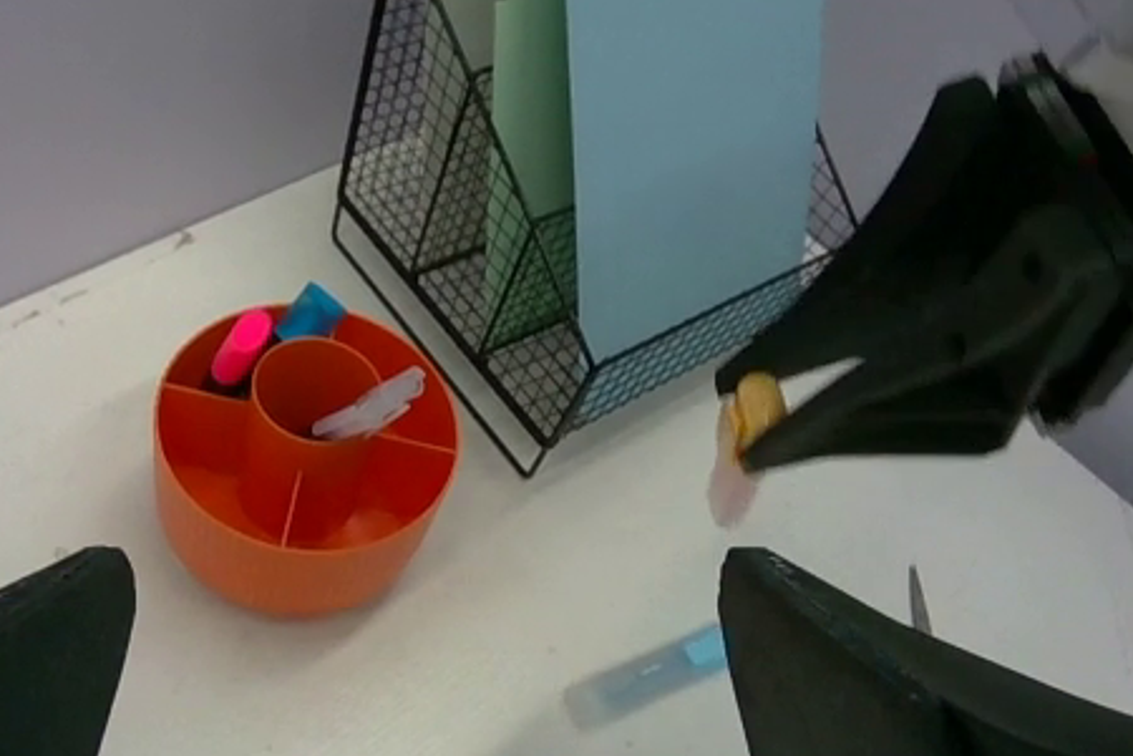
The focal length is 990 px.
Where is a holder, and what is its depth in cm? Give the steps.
Location: (366, 507)
Edge pixels: (307, 338), (307, 616)
Apparent size = 616 − 338 = 278 px
Real size ≈ 13.6 cm
Distance from the camera = focal length × real size ÷ apparent size = 990 × 13.6 ÷ 278 = 48.4 cm
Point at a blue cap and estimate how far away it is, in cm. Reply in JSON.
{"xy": [315, 313], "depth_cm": 50.1}
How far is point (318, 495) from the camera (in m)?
0.481
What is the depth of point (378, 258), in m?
0.682
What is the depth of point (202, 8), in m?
0.534
